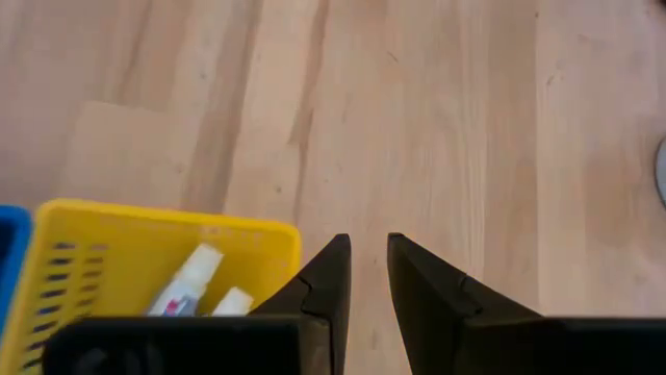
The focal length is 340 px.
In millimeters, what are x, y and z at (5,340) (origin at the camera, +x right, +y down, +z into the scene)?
(-126, 58, 129)

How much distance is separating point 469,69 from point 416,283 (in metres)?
0.249

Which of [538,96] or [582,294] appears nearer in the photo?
[582,294]

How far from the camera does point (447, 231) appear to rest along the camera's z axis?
0.244m

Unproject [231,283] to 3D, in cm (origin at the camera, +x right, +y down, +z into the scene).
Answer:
(-6.1, 5.6, 20.0)

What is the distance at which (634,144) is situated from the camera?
302 millimetres

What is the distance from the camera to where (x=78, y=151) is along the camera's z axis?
0.198m

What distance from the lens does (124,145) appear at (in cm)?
20.5

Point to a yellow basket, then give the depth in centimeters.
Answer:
[136, 234], 17.6 centimeters

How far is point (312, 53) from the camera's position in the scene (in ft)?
0.802

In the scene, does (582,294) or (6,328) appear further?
(582,294)

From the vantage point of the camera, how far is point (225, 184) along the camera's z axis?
21.4 cm

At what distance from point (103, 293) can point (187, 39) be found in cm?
16.6

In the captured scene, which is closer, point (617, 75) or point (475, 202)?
point (475, 202)

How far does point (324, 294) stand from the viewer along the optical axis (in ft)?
0.216

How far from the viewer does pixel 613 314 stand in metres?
0.264

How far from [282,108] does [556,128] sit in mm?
230

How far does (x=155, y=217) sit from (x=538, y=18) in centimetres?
34.9
